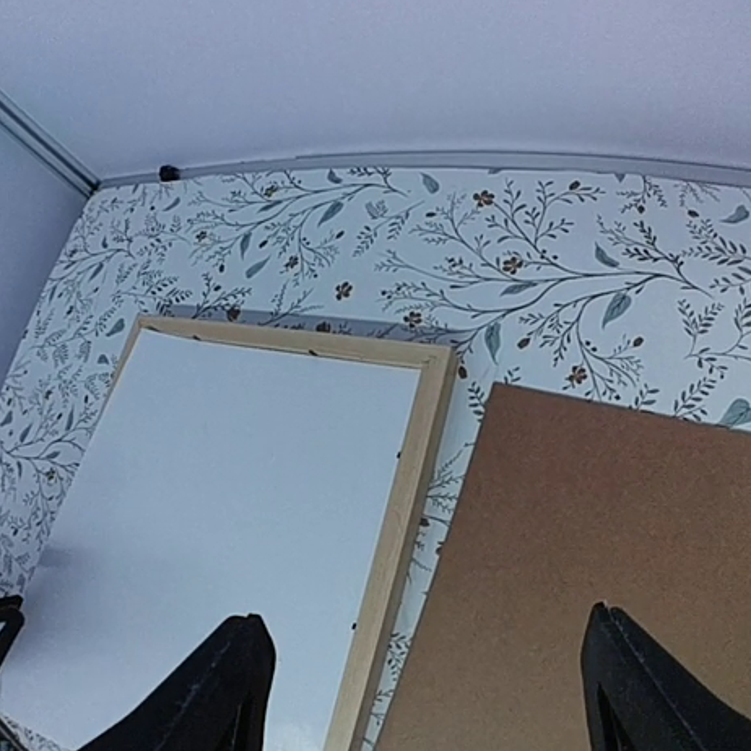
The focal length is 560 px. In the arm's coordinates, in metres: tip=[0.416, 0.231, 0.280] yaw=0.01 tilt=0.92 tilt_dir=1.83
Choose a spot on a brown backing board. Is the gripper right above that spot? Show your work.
Brown backing board: at (735, 540)
Going straight down, the gripper lands at: (552, 606)
Gap right in the picture: about 0.124 m
Gap up in the picture: about 0.027 m
Picture right, in the arm's axes = (cos(yaw), sin(yaw)) = (cos(0.01), sin(0.01)) = (1.000, 0.010)
Picture up, in the arm's axes = (-sin(yaw), cos(yaw)) = (-0.010, 1.000)
Move = gap right * picture right + gap up * picture up = 0.124 * (1.000, 0.010) + 0.027 * (-0.010, 1.000) = (0.124, 0.028) m
New position = tip + move = (0.416, 0.231) + (0.124, 0.028) = (0.540, 0.259) m
Length of the move = sqrt(0.124^2 + 0.028^2) = 0.127 m
Lined up (within 0.02 m)? 0.127 >= 0.02, so no
